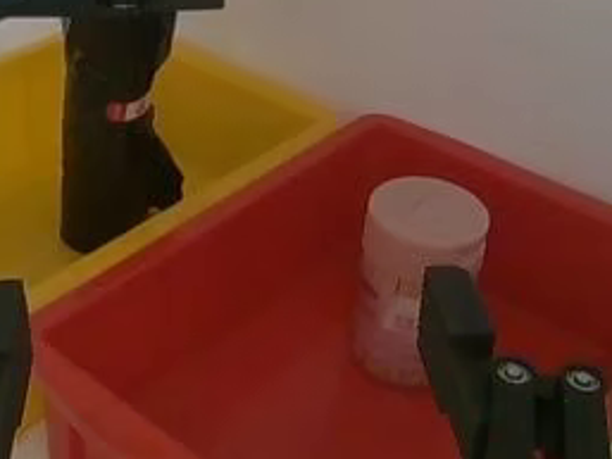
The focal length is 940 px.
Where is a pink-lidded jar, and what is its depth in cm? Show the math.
Location: (425, 219)
Opposite edges: (404, 383), (433, 178)
Apparent span = sqrt((433 - 404)^2 + (383 - 178)^2) = 207 px
Real span: about 9.0 cm
Depth = focal length * real span / apparent span = 940 * 9.0 / 207 = 40.9 cm
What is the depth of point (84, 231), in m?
0.473
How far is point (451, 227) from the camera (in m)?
0.378
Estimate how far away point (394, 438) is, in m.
0.385
